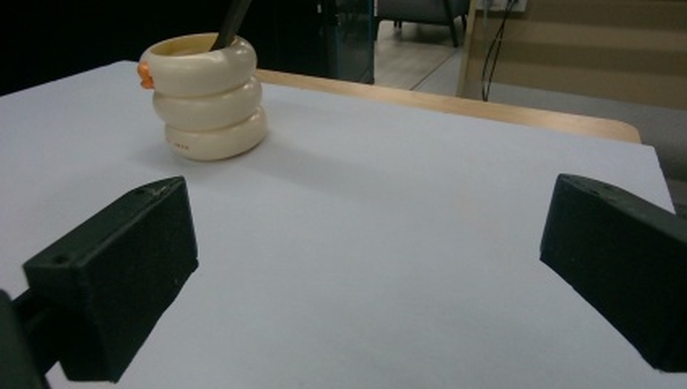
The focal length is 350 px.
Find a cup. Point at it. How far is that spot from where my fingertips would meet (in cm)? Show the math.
Where the fingertips would meet: at (370, 214), depth ≈ 11.2 cm
Cup: at (206, 85), depth ≈ 29.8 cm
Forward = object depth − fingertip depth = 29.8 − 11.2 = 18.6 cm
Right of the fingertips ≈ -12.5 cm
Down from the fingertips ≈ -9.9 cm
Straight-line distance = √(forward² + right² + down²) = √(18.6² + (-12.5)² + (-9.9)²) = 24.5 cm
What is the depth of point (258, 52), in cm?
147.4
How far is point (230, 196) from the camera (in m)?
0.297
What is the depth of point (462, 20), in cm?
352.0
